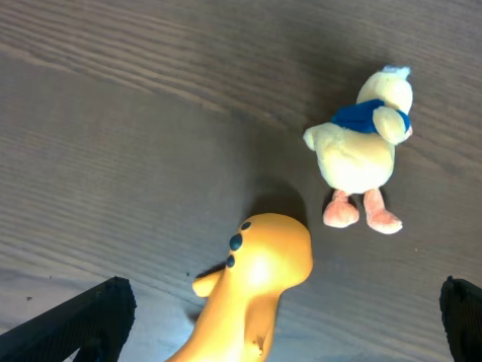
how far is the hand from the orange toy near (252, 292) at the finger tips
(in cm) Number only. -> 15.2
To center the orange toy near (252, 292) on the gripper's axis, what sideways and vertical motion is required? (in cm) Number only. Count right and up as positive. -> -2.2, -10.6
